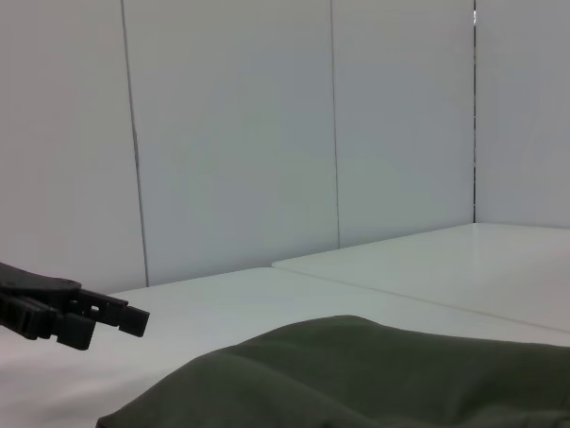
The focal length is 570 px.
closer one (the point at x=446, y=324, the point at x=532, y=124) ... the point at x=446, y=324
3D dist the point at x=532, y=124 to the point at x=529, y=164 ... 83 mm
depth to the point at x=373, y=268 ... 890 mm
